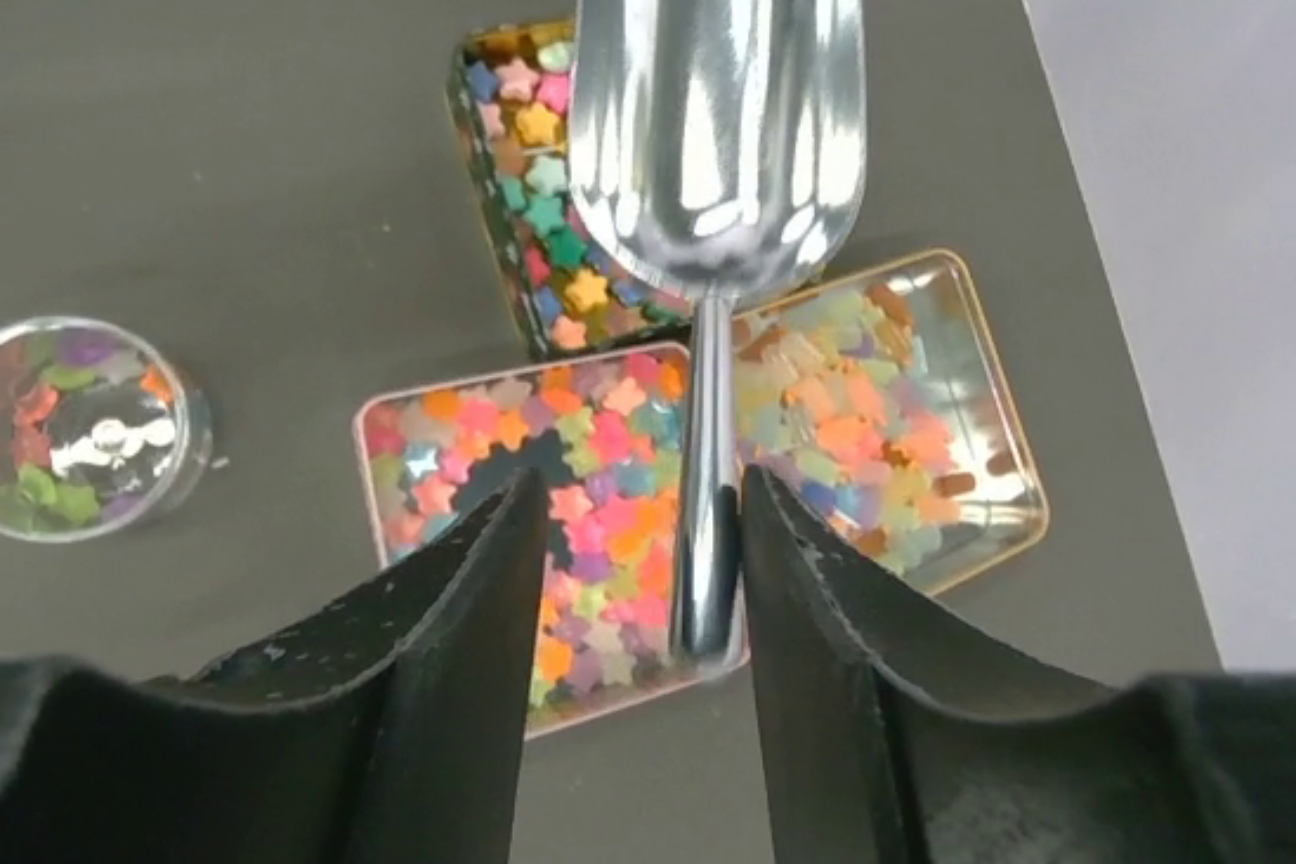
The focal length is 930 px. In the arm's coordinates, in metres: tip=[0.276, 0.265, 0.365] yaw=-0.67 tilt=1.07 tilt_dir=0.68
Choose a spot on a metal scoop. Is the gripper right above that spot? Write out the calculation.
Metal scoop: pixel (721, 53)
Going straight down, the gripper lands at: (391, 501)
Offset right in the image ≈ 0.025 m
Offset up in the image ≈ 0.091 m
Image right, in the arm's axes = (cos(yaw), sin(yaw)) = (cos(-0.67), sin(-0.67)) = (0.784, -0.621)
Image up, in the arm's axes = (-sin(yaw), cos(yaw)) = (0.621, 0.784)
Move = offset right × image right + offset up × image up = 0.025 × (0.784, -0.621) + 0.091 × (0.621, 0.784) = (0.076, 0.056) m
New position = tip + move = (0.276, 0.265) + (0.076, 0.056) = (0.352, 0.321) m
Length of the move = √(0.076² + 0.056²) = 0.094 m
Lined up (within 0.02 m)? 0.094 ≥ 0.02, so no
